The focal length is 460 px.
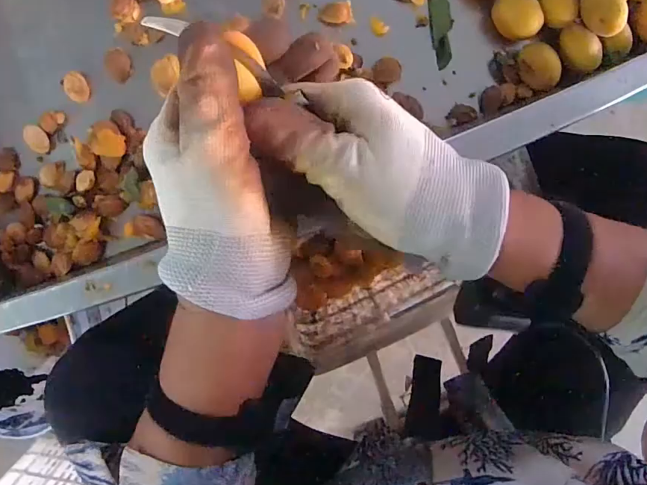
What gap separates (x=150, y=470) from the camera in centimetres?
23.6

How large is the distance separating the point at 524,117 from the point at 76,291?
35.3 centimetres

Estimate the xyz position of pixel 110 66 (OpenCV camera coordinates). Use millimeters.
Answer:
(-168, -140, 317)

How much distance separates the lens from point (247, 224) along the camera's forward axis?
20.0 cm

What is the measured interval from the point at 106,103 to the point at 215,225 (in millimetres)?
206

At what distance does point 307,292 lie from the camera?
0.695 metres

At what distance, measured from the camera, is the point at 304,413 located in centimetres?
90.7

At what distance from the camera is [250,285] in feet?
0.679

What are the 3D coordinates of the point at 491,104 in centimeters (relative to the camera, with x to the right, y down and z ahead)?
(13.9, -10.4, 33.9)

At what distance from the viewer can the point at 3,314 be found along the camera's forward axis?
30.3cm

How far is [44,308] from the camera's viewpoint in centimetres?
30.4

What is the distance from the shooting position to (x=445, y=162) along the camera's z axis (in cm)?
20.2

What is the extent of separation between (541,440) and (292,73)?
1.051ft

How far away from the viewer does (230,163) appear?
19.0 cm

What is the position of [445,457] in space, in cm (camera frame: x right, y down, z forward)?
(9.6, 15.9, 30.6)
